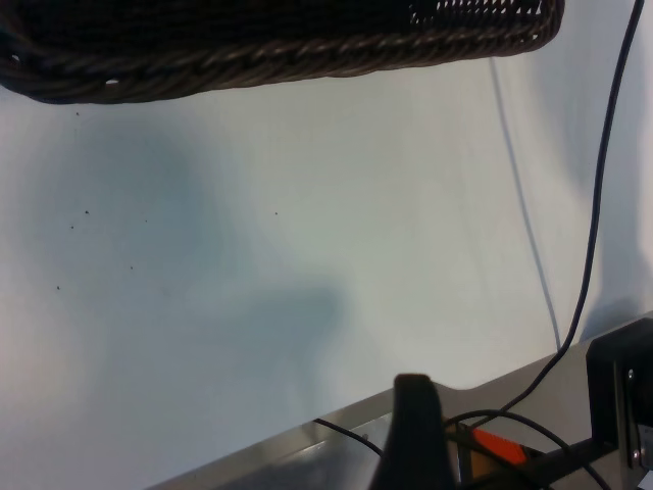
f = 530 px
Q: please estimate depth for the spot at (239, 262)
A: 245 millimetres
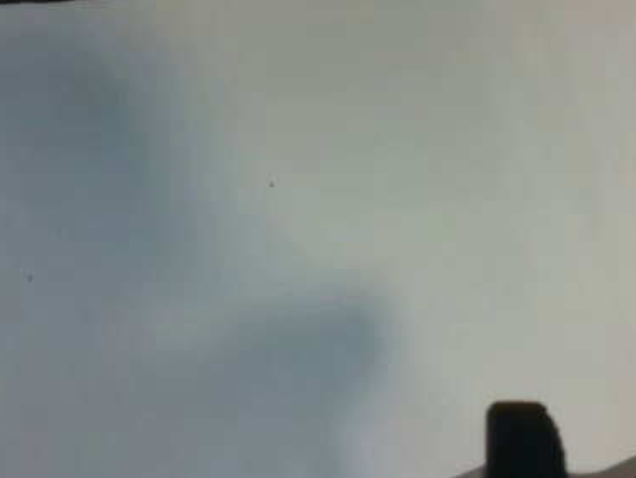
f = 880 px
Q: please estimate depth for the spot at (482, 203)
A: 292 millimetres
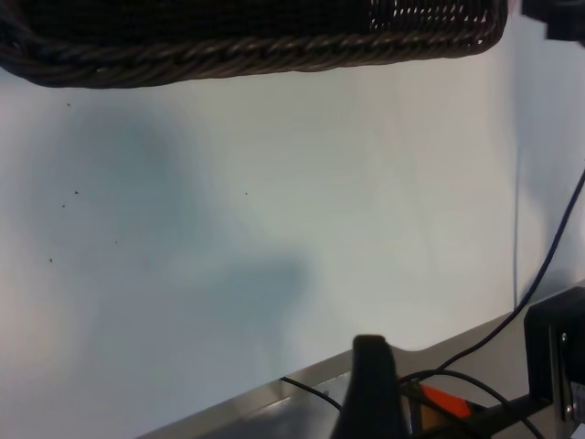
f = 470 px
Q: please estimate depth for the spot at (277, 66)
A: 212 millimetres
